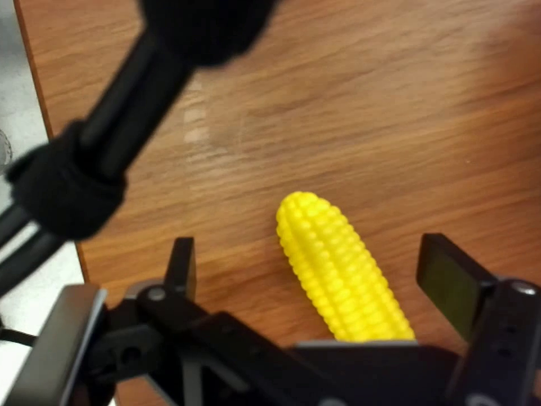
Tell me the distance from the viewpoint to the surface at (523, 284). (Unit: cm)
Around 12.3 cm.
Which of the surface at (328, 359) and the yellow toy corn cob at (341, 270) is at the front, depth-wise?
Should be the surface at (328, 359).
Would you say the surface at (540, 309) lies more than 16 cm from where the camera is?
no
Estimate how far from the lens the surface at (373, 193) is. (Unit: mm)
Somewhere near 193 mm.
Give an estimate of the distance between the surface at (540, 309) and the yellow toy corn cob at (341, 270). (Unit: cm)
Looks like 6.3 cm.
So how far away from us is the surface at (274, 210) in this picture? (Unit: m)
Close to 0.191 m.
